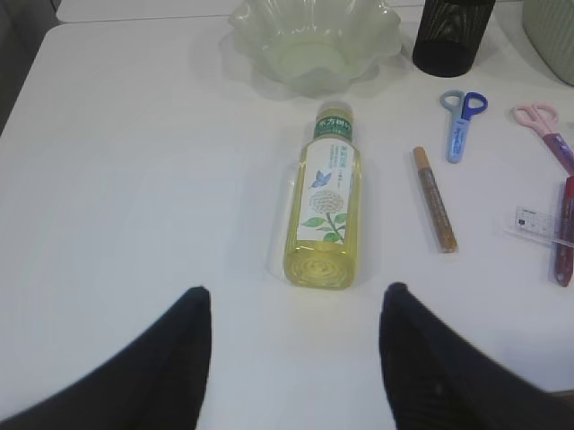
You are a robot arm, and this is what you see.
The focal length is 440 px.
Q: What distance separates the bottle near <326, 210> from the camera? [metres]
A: The bottle near <326, 210> sits about 0.362 m away.
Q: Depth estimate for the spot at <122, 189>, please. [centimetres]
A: 45.7 cm or so.
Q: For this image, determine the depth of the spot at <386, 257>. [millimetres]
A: About 404 mm from the camera.
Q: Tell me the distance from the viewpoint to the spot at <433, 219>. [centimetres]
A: About 42.5 cm from the camera.
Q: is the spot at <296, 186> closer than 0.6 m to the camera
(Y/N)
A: Y
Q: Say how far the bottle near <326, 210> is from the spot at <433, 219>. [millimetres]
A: approx 126 mm
